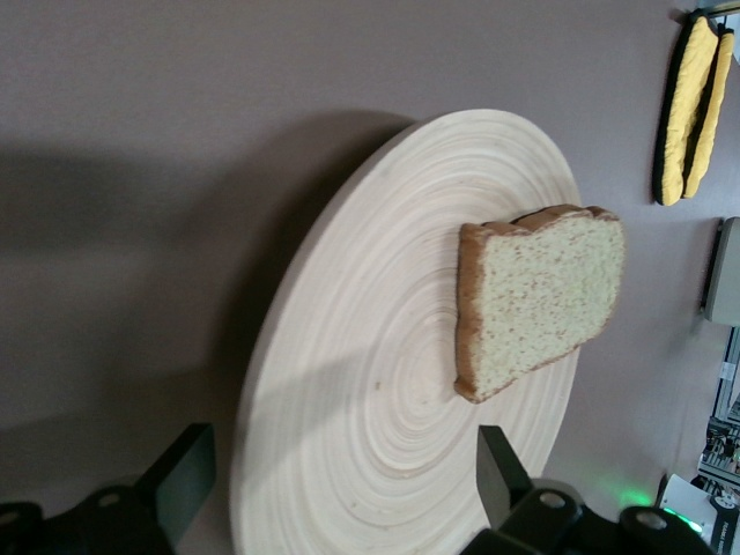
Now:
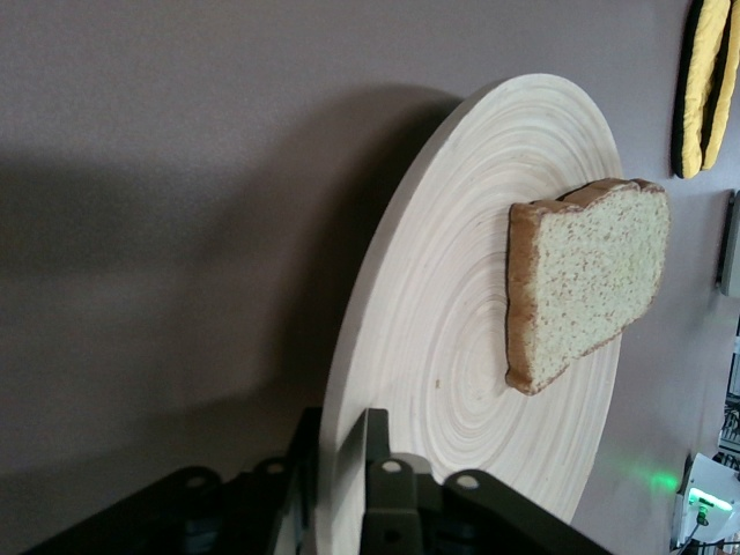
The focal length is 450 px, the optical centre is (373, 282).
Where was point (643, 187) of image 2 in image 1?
[596, 215]
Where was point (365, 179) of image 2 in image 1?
[320, 195]
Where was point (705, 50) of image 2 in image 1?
[690, 84]
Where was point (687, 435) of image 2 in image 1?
[663, 455]
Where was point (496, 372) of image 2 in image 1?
[444, 380]
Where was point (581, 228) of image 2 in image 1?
[529, 250]
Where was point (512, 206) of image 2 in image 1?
[463, 226]
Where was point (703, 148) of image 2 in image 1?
[685, 177]
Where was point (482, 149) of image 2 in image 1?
[428, 175]
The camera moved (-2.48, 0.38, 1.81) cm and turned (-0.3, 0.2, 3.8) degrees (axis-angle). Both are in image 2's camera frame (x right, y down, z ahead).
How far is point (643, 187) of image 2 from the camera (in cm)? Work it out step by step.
Same point in image 1: (596, 215)
Lens distortion: small
Without the rotation = (596, 215) rotated by (0.3, -0.2, -3.8) degrees = (589, 198)
Disparity in x = 589 − 643 = -54 px
Pixels from centre = 589 − 373 = 216 px
Depth = (focal length × move right − pixels from centre × move ahead) / disparity = (450 × (-2.48) − 216 × 1.81) / (-54) = (-1116 − 390.96) / (-54) = -1506.96 / (-54) = 27.9 cm
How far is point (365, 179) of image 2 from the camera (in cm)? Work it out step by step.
Same point in image 1: (320, 195)
Lens distortion: small
Without the rotation = (320, 195) rotated by (0.3, -0.2, -3.8) degrees = (313, 196)
Disparity in x = 313 − 365 = -52 px
Pixels from centre = 313 − 373 = -60 px
Depth = (focal length × move right − pixels from centre × move ahead) / disparity = (450 × (-2.48) − (-60) × 1.81) / (-52) = (-1116 − (-108.6)) / (-52) = -1007.4 / (-52) = 19.4 cm
